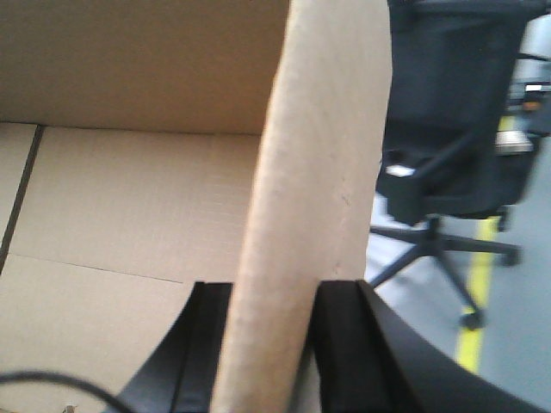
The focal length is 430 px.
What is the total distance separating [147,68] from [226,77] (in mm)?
49

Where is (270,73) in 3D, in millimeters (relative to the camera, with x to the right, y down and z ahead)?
(-3, -70, 253)

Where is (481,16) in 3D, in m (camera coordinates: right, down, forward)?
(0.379, -0.321, 0.793)

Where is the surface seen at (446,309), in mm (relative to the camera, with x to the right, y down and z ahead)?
(397, 274, 1001)

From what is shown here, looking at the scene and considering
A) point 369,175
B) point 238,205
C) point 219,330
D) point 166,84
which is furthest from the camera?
point 238,205

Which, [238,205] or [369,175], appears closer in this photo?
[369,175]

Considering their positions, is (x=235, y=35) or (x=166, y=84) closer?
(x=235, y=35)

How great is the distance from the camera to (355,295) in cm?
10.1

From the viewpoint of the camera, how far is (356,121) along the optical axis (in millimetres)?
150

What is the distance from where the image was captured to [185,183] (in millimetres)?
353

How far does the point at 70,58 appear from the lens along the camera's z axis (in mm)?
268

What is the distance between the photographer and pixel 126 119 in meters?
0.337

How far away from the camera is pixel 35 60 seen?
28.0cm

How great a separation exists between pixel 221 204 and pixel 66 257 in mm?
146

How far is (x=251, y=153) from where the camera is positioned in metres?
0.351

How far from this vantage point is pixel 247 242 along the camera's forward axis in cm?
8.3

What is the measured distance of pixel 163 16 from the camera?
0.216 metres

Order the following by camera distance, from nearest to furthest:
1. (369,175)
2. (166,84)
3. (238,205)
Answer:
(369,175)
(166,84)
(238,205)

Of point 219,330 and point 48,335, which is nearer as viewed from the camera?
point 219,330

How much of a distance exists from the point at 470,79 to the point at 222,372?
0.907 m

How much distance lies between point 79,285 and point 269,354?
32.6 cm

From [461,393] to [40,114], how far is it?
1.293ft

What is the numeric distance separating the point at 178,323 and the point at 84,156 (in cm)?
34.4
